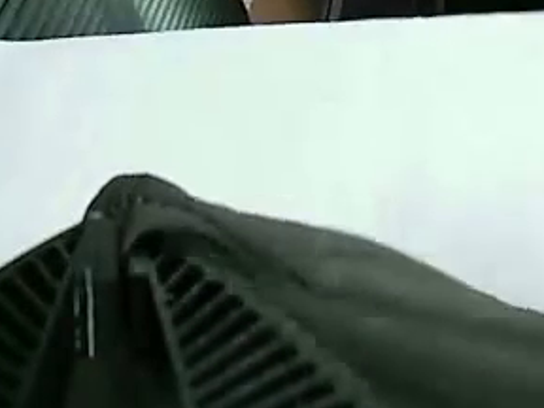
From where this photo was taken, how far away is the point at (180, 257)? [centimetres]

12.0

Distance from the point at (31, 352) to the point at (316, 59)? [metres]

0.510

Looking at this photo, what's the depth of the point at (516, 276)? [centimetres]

46.7

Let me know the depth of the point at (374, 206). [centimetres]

51.0

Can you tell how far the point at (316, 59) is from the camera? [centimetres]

59.3

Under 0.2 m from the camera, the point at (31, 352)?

yes

